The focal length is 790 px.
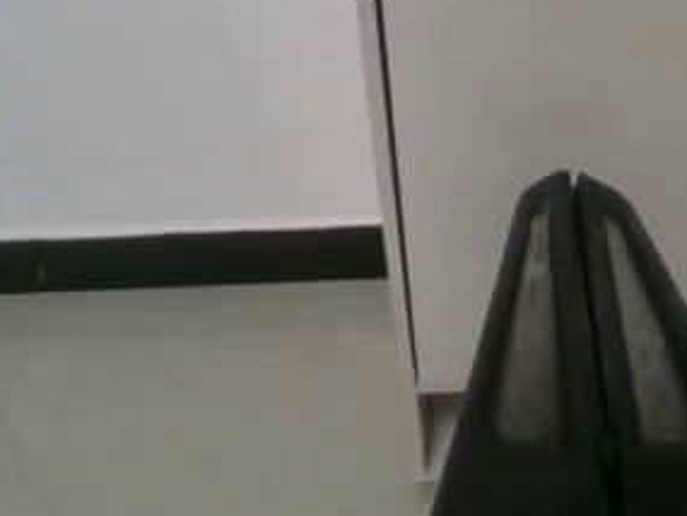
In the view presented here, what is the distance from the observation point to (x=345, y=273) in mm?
919

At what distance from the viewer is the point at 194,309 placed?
92.7 cm

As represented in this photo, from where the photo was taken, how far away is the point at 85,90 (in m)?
0.80

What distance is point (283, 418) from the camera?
81.5cm

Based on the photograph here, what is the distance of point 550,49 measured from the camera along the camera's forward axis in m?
0.41

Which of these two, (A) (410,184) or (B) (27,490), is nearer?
(A) (410,184)

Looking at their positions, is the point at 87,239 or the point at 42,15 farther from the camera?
the point at 87,239

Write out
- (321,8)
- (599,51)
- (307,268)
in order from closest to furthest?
(599,51)
(321,8)
(307,268)

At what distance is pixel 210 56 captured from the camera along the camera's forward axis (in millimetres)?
764

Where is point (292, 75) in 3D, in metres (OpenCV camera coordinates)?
(-0.045, -0.172, 0.769)

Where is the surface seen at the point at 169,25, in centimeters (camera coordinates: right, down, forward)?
(-15.1, -20.9, 74.8)

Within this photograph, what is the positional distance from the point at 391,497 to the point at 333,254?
0.28m

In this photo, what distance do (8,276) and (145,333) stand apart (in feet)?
0.56

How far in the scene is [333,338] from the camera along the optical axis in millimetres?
871

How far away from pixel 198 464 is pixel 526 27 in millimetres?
554

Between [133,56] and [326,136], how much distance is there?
0.19 meters

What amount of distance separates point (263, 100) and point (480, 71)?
40.2 centimetres

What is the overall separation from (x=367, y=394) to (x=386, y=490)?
4.21 inches

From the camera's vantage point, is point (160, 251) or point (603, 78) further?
point (160, 251)

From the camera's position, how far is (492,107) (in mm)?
437

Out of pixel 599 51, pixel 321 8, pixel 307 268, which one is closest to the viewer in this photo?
pixel 599 51

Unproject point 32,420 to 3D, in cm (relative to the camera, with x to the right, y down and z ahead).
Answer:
(-29.8, 15.9, 86.3)

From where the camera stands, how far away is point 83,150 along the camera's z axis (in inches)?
33.56
